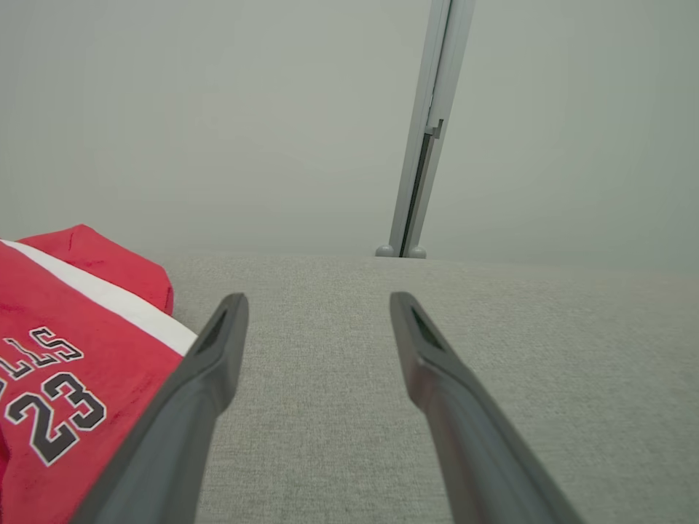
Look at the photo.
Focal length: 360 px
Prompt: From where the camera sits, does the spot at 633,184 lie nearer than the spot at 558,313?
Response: no

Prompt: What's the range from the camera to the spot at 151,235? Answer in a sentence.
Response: The depth is 73.4 cm.

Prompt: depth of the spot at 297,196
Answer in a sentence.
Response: I'd estimate 73.0 cm.

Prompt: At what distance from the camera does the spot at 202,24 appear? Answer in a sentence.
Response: I'd estimate 57.9 cm.

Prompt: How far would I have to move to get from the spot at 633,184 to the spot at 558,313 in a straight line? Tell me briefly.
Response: Around 61.5 cm, point to point.

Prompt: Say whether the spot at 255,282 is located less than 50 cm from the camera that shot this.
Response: yes

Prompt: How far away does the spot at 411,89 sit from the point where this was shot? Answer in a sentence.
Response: It's 66.4 cm away.

